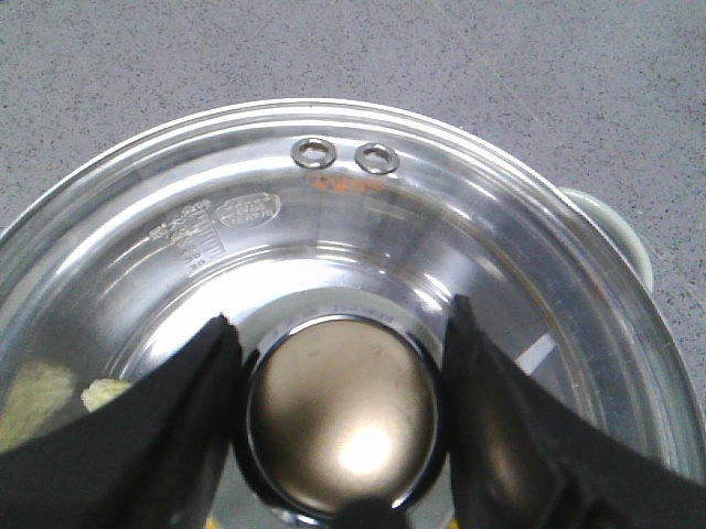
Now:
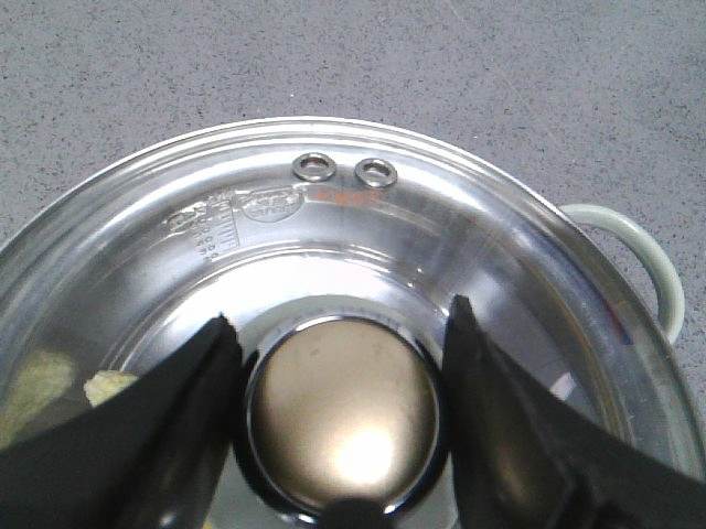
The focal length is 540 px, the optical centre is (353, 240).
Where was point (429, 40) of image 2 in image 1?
[411, 35]
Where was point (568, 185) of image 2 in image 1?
[556, 168]
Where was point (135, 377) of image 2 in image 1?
[129, 384]
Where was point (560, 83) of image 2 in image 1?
[545, 66]
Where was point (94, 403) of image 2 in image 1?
[91, 410]
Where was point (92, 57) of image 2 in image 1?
[84, 80]
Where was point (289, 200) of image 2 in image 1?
moved
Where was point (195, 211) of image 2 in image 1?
moved
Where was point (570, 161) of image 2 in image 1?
[558, 144]
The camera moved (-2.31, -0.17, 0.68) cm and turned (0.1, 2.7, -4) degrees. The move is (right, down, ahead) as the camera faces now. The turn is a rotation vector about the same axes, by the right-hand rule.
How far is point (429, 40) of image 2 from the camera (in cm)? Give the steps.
Same point in image 1: (411, 35)
Lens distortion: small
With the camera's turn undone = (411, 35) rotated by (-0.1, -2.7, 4) degrees = (399, 41)
Shift in x = 399 - 429 = -30 px
Pixels from centre = 399 - 353 = 46 px
Depth = (focal length × move right - pixels from centre × move ahead) / shift = (540 × (-2.31) - 46 × 0.68) / (-30) = (-1247.4 - 31.28) / (-30) = -1278.68 / (-30) = 42.6 cm
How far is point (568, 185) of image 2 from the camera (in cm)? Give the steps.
Same point in image 1: (556, 168)
Lens distortion: small
With the camera's turn undone = (556, 168) rotated by (-0.1, -2.7, 4) degrees = (532, 183)
Shift in x = 532 - 568 = -36 px
Pixels from centre = 532 - 353 = 179 px
Depth = (focal length × move right - pixels from centre × move ahead) / shift = (540 × (-2.31) - 179 × 0.68) / (-36) = (-1247.4 - 121.72) / (-36) = -1369.12 / (-36) = 38.0 cm
